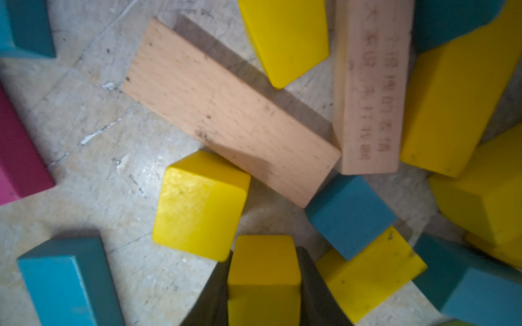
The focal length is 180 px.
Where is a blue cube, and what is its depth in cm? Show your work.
Position in the image: (348, 214)
Opposite edges: (323, 236), (374, 191)
Apparent size = √((374 - 323)² + (236 - 191)²) = 68 px
Physical size ≈ 2.9 cm
Depth = focal length × physical size / apparent size = 180 × 2.9 / 68 = 7.7 cm
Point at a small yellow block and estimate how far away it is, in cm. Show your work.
Position in the image: (204, 193)
Opposite edges: (160, 192), (240, 214)
Apparent size = √((240 - 160)² + (214 - 192)²) = 83 px
Physical size ≈ 2.9 cm
Depth = focal length × physical size / apparent size = 180 × 2.9 / 83 = 6.3 cm
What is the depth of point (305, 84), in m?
0.087
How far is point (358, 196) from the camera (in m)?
0.082
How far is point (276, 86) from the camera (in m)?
0.083
